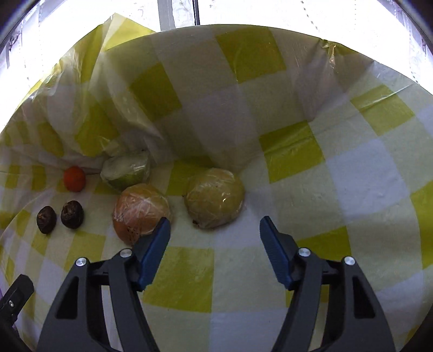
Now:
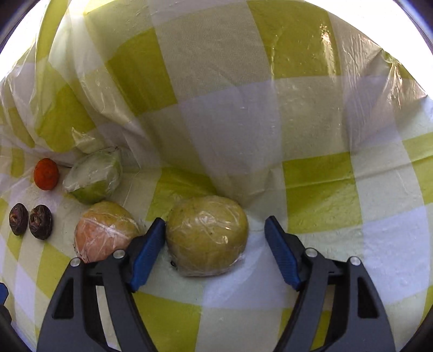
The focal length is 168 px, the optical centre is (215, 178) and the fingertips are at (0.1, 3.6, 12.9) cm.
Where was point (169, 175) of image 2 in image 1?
[179, 161]
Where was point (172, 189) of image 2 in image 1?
[183, 171]
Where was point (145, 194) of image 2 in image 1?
[164, 179]
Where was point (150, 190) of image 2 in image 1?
[167, 175]
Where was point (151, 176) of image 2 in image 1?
[166, 166]
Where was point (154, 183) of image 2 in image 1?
[169, 171]
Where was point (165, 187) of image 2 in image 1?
[178, 171]
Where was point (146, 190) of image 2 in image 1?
[164, 176]
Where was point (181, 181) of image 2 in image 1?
[189, 165]
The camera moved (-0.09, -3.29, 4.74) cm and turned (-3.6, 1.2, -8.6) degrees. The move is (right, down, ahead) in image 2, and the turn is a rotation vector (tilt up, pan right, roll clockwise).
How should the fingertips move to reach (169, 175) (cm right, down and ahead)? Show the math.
In image 1: (179, 161)
Lens distortion: small
Corrected for the turn = (179, 161) rotated by (3.6, -1.2, 8.6) degrees = (179, 145)
Disparity in y = 145 - 175 = -30 px
Pixels from centre = 145 - 178 = -33 px
Depth = (focal length × move down - pixels from centre × move ahead) / disparity = (168 × (-3.29) - (-33) × 4.74) / (-30) = (-552.72 - (-156.42)) / (-30) = -396.3 / (-30) = 13.2 cm
Right of the camera ≈ -3.8 cm
Down from the camera ≈ -0.3 cm
Offset = (right, down, depth) - fingertips = (-3.8, -0.3, 13.2) - (0.1, 3.6, 12.9) = (-3.9, -3.9, 0.3) cm
Between the fingers? no
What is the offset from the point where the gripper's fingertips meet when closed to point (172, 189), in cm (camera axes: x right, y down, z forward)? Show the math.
In image 1: (183, 171)
Lens distortion: small
Corrected for the turn = (183, 171) rotated by (3.6, -1.2, 8.6) degrees = (181, 155)
Disparity in y = 155 - 189 = -34 px
Pixels from centre = 155 - 178 = -23 px
Depth = (focal length × move down - pixels from centre × move ahead) / disparity = (168 × (-3.29) - (-23) × 4.74) / (-34) = (-552.72 - (-109.02)) / (-34) = -443.7 / (-34) = 13.0 cm
Right of the camera ≈ -3.5 cm
Down from the camera ≈ 0.9 cm
Offset = (right, down, depth) - fingertips = (-3.5, 0.9, 13.0) - (0.1, 3.6, 12.9) = (-3.6, -2.7, 0.1) cm
Between the fingers? no
